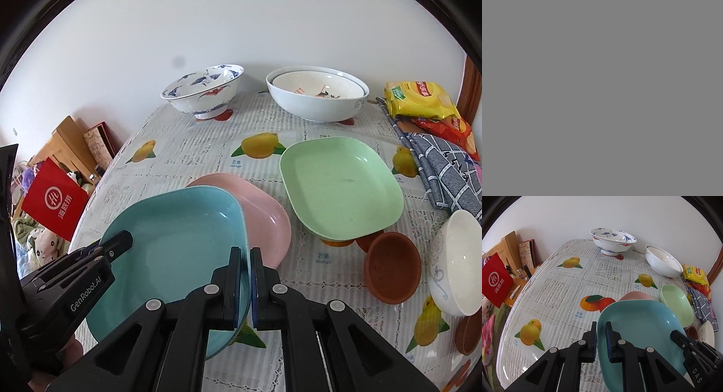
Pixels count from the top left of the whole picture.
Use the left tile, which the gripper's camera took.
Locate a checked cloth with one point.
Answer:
(446, 175)

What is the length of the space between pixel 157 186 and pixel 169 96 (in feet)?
0.709

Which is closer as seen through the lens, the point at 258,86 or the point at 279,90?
the point at 279,90

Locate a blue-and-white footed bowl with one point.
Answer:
(204, 87)

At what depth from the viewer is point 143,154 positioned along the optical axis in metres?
0.332

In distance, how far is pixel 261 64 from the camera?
34.9 centimetres

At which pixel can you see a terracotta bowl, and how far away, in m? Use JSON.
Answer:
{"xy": [391, 268], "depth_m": 0.137}

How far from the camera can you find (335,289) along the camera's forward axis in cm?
15.3

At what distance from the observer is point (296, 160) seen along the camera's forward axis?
0.231 m

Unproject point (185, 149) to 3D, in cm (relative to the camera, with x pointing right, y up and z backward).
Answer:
(-10.5, 9.8, -30.6)

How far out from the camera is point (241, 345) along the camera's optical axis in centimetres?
14.0

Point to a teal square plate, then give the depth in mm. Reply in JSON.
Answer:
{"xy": [181, 242], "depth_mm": 170}

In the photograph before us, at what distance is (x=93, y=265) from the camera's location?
83mm

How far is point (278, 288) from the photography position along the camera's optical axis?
0.252 ft

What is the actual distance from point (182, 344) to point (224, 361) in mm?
136

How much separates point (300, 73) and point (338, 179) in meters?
0.276

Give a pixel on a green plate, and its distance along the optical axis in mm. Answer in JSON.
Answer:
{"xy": [340, 193], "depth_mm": 208}

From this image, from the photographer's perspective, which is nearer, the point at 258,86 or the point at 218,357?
the point at 218,357

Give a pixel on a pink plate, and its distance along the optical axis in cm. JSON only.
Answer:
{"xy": [265, 217], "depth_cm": 19.6}

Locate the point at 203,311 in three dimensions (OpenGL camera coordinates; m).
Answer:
(-0.016, -0.041, -0.062)

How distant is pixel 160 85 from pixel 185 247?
50.5 centimetres

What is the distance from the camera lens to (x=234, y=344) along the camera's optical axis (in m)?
0.141

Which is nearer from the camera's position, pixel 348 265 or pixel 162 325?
pixel 162 325
